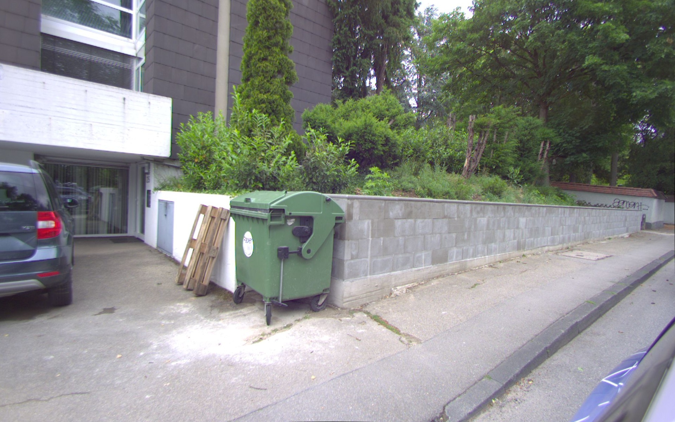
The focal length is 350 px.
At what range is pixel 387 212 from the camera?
16.3ft

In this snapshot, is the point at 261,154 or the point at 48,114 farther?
the point at 48,114

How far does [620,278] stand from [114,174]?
1368 cm

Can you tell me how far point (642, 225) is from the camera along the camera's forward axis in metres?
17.9

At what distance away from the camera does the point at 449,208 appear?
6.02m

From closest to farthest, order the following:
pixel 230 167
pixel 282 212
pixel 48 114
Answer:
pixel 282 212 → pixel 230 167 → pixel 48 114

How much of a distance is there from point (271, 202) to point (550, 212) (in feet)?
28.0

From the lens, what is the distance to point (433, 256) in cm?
576

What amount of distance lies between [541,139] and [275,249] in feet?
51.9

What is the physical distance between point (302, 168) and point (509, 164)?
387 inches

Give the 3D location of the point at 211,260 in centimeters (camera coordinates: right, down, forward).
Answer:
(-173, 73, 497)

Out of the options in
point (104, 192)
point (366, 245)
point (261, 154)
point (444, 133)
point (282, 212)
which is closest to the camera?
point (282, 212)

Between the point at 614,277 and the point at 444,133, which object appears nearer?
the point at 614,277

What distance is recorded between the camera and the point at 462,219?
6296 mm

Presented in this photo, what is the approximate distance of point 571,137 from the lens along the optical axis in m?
17.5

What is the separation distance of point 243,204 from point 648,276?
314 inches

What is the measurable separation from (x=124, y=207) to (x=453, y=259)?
30.0 feet

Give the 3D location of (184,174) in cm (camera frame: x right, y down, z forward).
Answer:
(-373, -79, 877)

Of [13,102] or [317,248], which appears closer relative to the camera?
[317,248]

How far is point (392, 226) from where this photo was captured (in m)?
5.05

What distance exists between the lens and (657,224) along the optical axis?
1989 cm

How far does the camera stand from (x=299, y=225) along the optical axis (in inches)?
154

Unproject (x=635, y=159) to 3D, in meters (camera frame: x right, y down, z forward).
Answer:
(19.29, -2.92, 22.30)
